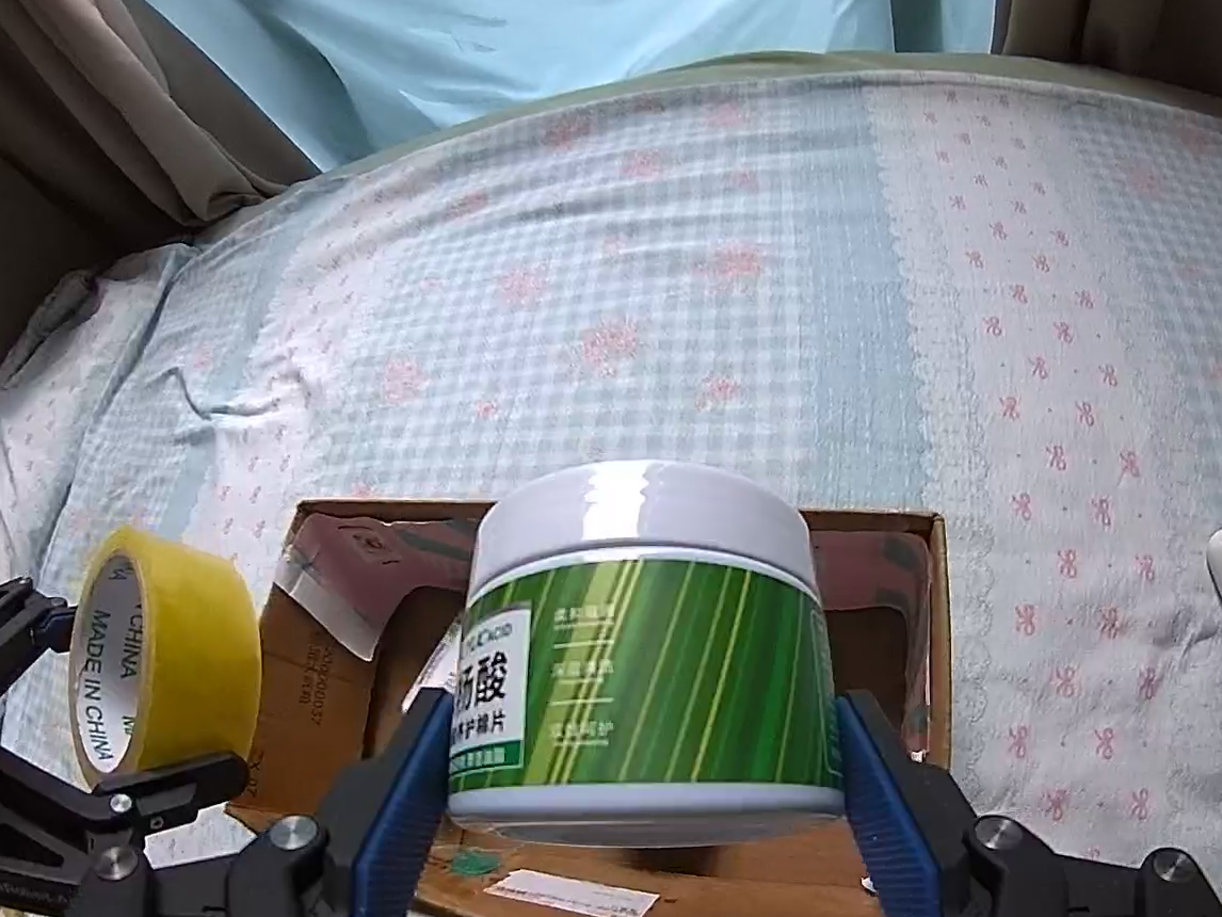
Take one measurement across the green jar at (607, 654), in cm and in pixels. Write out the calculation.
True size ≈ 6.2 cm
Edges: (459, 654), (829, 654)
Size in the image = 829 − 459 = 370 px
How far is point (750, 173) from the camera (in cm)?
47.1
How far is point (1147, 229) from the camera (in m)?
0.344
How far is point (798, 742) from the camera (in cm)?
9.4
